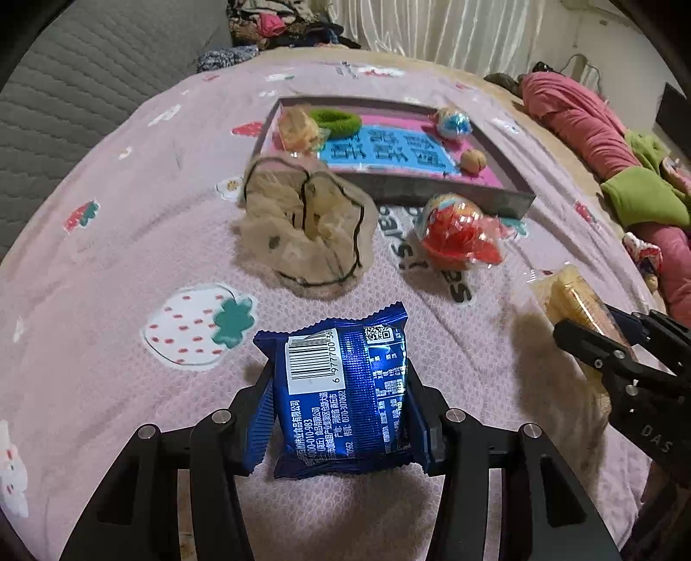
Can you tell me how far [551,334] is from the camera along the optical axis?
155mm

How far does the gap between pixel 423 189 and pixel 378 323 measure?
0.549ft

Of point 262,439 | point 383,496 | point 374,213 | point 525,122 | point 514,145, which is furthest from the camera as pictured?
point 525,122

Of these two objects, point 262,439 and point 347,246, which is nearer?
point 262,439

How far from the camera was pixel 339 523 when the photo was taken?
0.308 ft

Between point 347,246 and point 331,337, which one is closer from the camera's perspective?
point 331,337

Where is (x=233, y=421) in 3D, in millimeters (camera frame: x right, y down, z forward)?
(-34, 40, 73)

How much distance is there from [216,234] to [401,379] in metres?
0.174

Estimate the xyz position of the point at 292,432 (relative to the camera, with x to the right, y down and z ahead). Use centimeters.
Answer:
(-1.8, 5.1, 8.9)

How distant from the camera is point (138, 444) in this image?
54 millimetres

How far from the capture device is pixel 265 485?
0.104m

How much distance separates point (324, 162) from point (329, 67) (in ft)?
1.812

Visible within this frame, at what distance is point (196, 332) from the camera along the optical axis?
0.146 metres

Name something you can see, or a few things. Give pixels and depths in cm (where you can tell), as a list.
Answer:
- beige scrunchie (302, 228): 17.9 cm
- tray (430, 191)
- bedspread (108, 259)

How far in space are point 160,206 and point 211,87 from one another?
1.559ft

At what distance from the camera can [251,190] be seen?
0.559 feet

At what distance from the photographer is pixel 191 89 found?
427 millimetres

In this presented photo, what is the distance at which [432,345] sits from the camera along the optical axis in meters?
0.152
